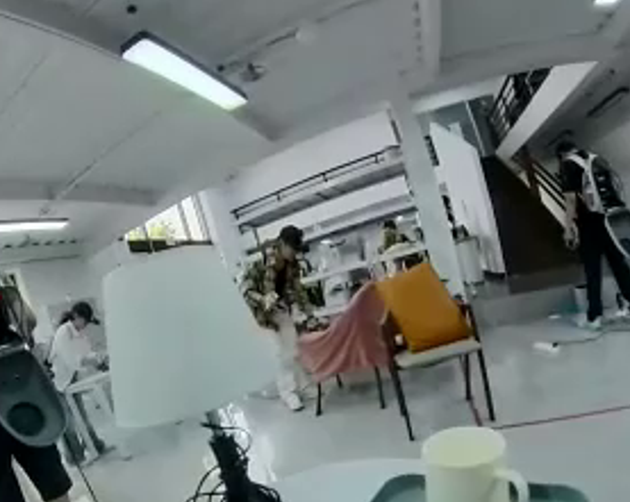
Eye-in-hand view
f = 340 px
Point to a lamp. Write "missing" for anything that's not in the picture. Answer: (180,337)
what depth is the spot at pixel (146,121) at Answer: about 10.1 ft
